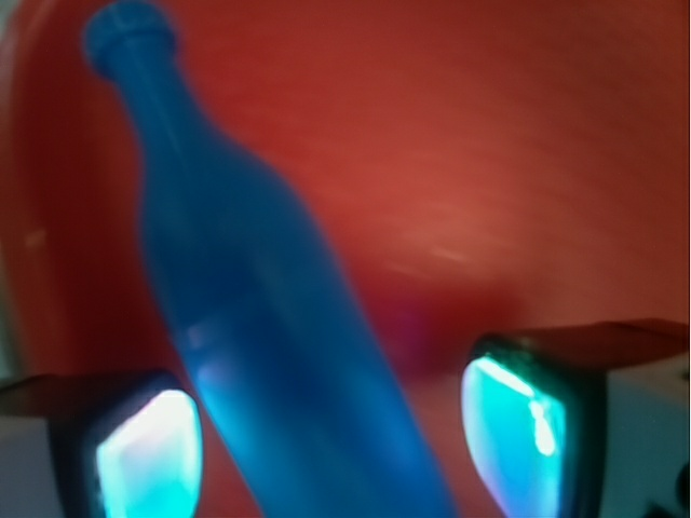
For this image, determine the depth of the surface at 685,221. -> 0.088 meters
